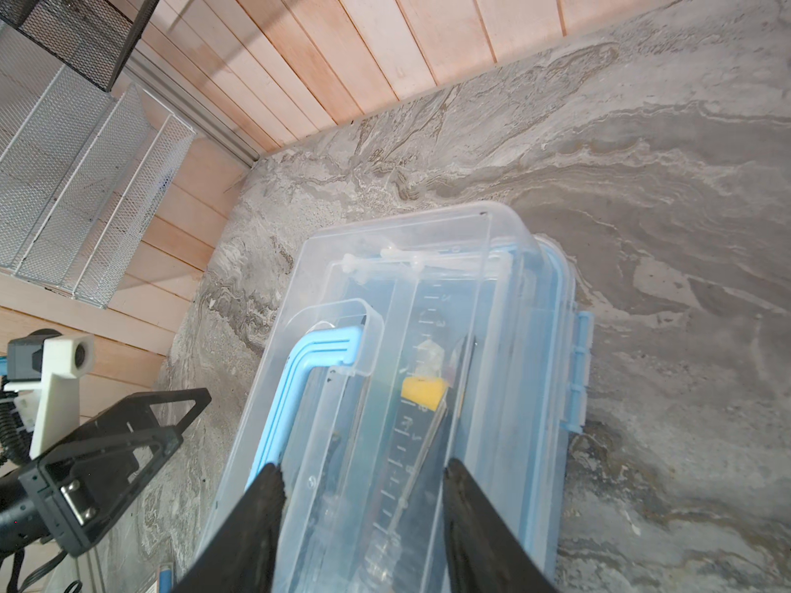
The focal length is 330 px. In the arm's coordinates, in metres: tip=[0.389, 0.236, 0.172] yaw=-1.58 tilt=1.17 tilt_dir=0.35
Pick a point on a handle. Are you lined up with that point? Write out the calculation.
Handle: pixel (310, 354)
Going straight down, the gripper lands at: (521, 498)
Gap right in the image ≈ -0.051 m
Gap up in the image ≈ 0.058 m
Image right, in the arm's axes = (cos(yaw), sin(yaw)) = (cos(-1.58), sin(-1.58)) = (-0.009, -1.000)
Image up, in the arm's axes = (-sin(yaw), cos(yaw)) = (1.000, -0.009)
Move = gap right × image right + gap up × image up = -0.051 × (-0.009, -1.000) + 0.058 × (1.000, -0.009) = (0.058, 0.050) m
Target = tip + move = (0.389, 0.236) + (0.058, 0.050) = (0.447, 0.286) m
Length of the move = √(0.058² + 0.050²) = 0.077 m
Lined up (within 0.02 m)? 0.077 ≥ 0.02, so no
